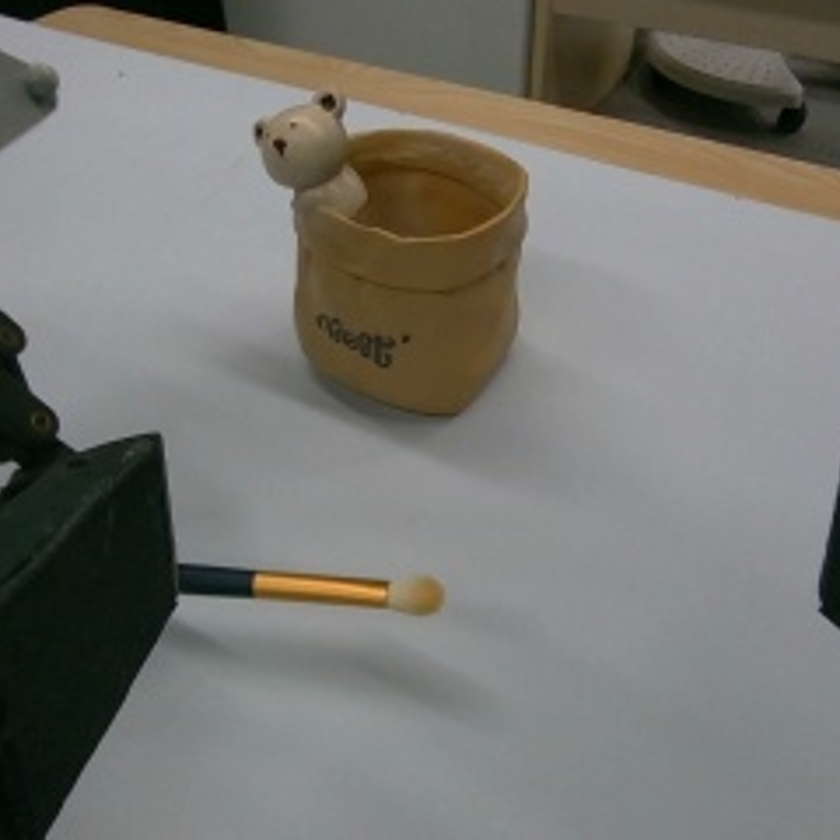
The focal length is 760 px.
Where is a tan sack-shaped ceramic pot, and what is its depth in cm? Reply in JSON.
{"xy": [407, 271], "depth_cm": 23.1}
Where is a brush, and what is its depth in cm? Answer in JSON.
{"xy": [411, 596], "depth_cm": 19.2}
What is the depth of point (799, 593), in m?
0.224
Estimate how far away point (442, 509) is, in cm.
24.9
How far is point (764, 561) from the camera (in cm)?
23.2
